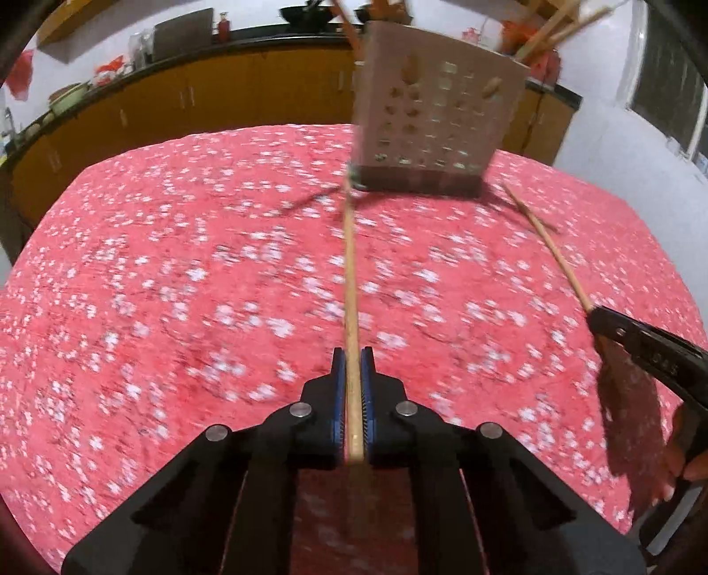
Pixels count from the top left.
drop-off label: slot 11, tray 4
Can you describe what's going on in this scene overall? A dark gripper is holding a thin wooden stick over a table covered with a floral cloth, and a second gripper held by a hand on the right has a similar stick. A perforated holder with utensils in it stands on the table. Behind it are wooden cabinets with a dark countertop that has various kitchen items on it.
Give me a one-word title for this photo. Kitchen
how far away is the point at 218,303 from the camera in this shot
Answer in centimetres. ~14.3 centimeters.
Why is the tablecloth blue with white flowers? The tablecloth isn't blue; it's a pinkish red with white flowers.
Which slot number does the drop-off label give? The label gives slot 11.
